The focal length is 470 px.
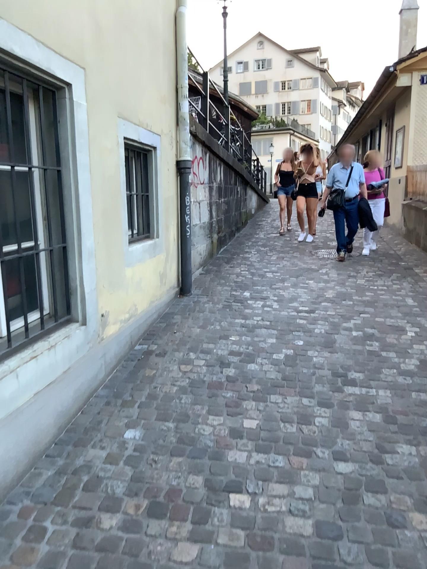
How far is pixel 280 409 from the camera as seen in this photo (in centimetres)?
266

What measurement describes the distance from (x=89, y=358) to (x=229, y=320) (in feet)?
5.23

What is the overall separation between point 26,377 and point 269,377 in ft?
4.95

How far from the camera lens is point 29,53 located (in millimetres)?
2162

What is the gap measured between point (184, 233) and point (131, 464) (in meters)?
3.02

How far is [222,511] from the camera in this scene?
1886mm

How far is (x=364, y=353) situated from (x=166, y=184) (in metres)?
2.31

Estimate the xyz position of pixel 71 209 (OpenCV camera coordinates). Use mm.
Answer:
(-804, -394, 2693)

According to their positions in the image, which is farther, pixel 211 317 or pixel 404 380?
pixel 211 317

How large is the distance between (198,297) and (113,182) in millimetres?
1922

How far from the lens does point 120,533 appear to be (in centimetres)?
176

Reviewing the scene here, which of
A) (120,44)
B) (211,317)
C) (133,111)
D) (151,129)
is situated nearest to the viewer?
(120,44)

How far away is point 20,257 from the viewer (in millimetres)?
2461

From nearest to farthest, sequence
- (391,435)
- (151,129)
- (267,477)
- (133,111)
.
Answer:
(267,477), (391,435), (133,111), (151,129)

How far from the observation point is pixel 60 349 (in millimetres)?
2500

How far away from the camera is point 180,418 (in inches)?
101

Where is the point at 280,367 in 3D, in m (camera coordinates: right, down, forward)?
(0.46, 0.60, 3.22)

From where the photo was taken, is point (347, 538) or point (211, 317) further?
point (211, 317)

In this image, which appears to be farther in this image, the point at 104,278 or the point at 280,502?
the point at 104,278

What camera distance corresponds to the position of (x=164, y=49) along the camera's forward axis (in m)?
4.19

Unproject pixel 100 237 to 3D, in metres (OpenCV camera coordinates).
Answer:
(-0.70, -0.25, 2.96)

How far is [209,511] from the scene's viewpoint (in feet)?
6.18

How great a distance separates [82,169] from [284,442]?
1.85 metres
